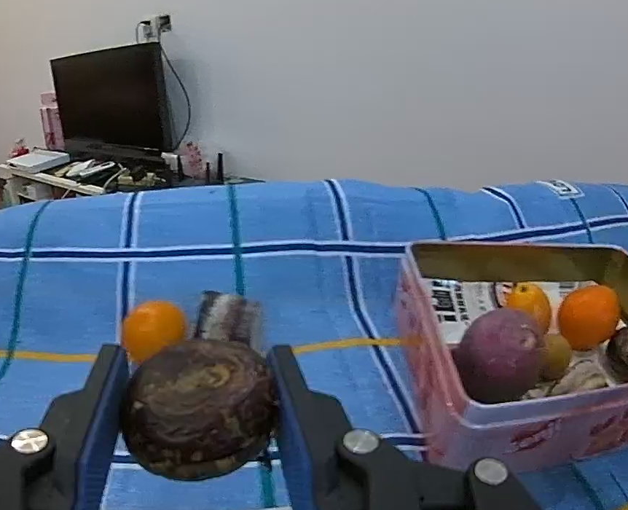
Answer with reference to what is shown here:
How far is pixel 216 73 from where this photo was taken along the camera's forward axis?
153.8 cm

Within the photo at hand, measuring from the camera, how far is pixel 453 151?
4.119ft

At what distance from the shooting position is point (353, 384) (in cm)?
24.0

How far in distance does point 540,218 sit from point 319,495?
34.1 cm

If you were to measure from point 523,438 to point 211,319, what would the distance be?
6.82 inches

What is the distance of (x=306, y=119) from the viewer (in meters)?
1.446

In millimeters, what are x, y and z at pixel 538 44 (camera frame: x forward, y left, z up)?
(1005, -645, 539)

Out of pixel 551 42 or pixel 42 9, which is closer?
pixel 551 42

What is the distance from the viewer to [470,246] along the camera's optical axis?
0.298 m

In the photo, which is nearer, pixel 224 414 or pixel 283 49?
pixel 224 414

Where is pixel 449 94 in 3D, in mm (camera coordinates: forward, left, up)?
(1193, -413, 447)

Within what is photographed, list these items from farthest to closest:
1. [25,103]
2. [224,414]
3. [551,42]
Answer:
[25,103]
[551,42]
[224,414]

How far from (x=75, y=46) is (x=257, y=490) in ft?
7.666

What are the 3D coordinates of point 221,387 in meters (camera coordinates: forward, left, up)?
(0.097, 0.020, -0.030)

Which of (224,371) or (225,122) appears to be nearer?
(224,371)

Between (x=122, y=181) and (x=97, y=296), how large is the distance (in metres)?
1.435

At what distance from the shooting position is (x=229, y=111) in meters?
1.575

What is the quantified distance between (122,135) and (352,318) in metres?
1.720

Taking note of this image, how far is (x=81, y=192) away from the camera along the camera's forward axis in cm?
158.0

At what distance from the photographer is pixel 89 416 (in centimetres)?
7.8

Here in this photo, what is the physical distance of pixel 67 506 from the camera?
0.191 feet

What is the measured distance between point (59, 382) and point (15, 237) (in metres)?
0.134

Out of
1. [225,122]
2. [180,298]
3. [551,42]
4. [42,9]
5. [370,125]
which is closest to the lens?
[180,298]
